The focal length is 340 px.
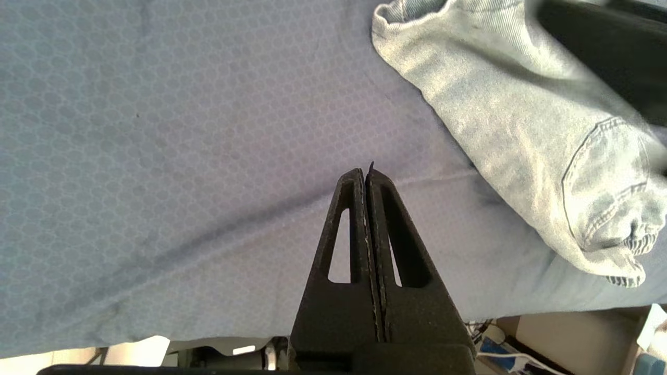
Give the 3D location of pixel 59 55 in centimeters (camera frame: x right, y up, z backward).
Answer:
(-13.8, 6.9, -16.8)

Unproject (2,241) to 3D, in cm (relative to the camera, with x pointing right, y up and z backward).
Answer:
(-17.4, -2.5, -17.5)

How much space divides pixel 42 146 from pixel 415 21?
247 millimetres

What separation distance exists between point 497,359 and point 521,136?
1.413m

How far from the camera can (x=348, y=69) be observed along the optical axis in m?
0.254

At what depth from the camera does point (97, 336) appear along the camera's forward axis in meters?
0.237

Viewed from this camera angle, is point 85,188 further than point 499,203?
No

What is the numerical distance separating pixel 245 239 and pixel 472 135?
0.223 metres

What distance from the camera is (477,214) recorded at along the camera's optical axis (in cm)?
37.2

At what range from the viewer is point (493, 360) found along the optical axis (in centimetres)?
140.6

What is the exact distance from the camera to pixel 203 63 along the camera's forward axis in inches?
7.97

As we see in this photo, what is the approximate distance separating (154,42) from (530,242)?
456 mm

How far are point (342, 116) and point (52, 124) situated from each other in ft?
0.578

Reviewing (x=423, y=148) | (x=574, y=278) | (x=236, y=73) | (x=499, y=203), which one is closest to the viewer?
(x=236, y=73)

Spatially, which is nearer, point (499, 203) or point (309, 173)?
point (309, 173)

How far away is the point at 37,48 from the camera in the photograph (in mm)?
163

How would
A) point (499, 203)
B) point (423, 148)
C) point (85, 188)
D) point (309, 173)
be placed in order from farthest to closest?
point (499, 203)
point (423, 148)
point (309, 173)
point (85, 188)

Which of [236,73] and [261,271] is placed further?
[261,271]

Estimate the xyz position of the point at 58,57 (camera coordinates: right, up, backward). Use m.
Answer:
(-0.139, 0.068, -0.168)

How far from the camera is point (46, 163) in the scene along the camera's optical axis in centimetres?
17.6

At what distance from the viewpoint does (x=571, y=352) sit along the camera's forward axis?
121.3cm

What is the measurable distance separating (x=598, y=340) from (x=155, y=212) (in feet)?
4.734

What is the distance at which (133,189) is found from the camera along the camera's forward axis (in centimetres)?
19.8
